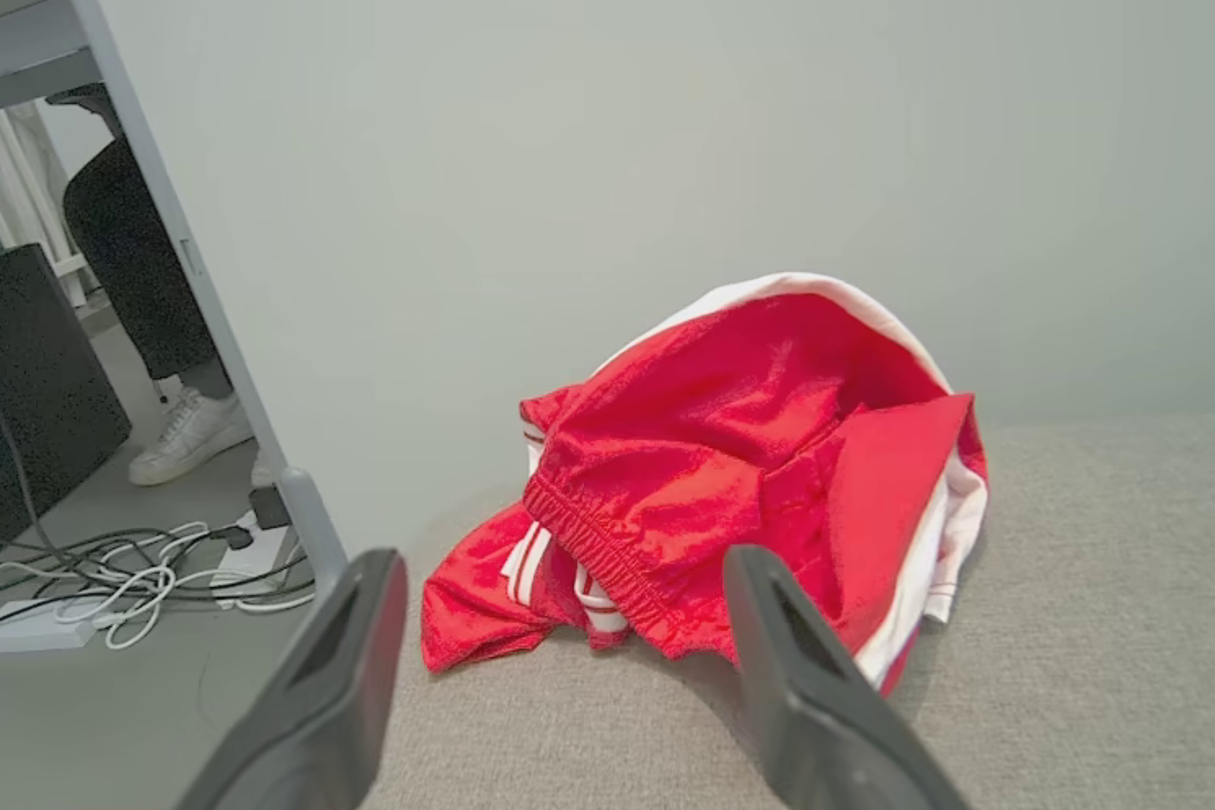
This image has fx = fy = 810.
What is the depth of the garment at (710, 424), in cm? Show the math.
Real size ≈ 14.6 cm
Endpoints: (701, 653), (716, 289)
Size in pixels = √((716 − 701)² + (653 − 289)²) = 364 px
Depth = focal length × real size / size in pixels = 810 × 14.6 / 364 = 32.5 cm
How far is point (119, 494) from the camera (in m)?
1.59
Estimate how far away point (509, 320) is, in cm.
75.9
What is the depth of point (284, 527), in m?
1.28
